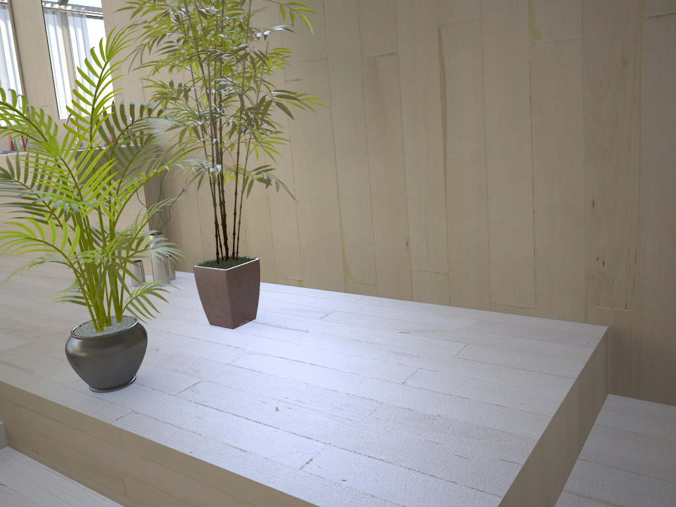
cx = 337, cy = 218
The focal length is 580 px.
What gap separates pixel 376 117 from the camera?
2576 mm

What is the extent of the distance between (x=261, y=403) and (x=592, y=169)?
4.61 ft

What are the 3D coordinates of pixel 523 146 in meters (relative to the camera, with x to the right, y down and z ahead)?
(0.71, -0.27, 2.23)

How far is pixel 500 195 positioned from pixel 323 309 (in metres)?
0.92

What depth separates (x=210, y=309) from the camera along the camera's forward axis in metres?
2.48

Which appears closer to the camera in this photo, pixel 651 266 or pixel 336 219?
pixel 651 266

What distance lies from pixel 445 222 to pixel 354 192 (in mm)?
471

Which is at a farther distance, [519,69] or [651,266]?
[519,69]

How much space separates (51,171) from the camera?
5.62 feet

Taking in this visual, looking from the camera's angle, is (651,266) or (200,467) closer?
(200,467)

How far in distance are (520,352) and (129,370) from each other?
1308 millimetres

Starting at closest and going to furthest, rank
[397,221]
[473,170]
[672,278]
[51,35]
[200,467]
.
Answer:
[200,467] → [672,278] → [473,170] → [397,221] → [51,35]

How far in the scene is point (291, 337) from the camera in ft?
7.56

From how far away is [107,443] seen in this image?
1.74m

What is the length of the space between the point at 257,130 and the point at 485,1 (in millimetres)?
1004

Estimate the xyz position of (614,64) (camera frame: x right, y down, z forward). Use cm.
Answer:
(95, -53, 200)

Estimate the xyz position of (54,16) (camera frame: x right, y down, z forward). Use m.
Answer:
(-1.86, -1.32, 3.83)

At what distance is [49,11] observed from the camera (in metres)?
3.85

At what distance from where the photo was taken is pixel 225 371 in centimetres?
202

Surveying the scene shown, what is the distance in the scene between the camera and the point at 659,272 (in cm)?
204

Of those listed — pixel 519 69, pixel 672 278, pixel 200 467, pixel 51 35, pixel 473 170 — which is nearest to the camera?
pixel 200 467

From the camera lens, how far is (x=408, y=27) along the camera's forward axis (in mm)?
2413

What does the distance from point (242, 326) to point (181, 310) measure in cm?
44
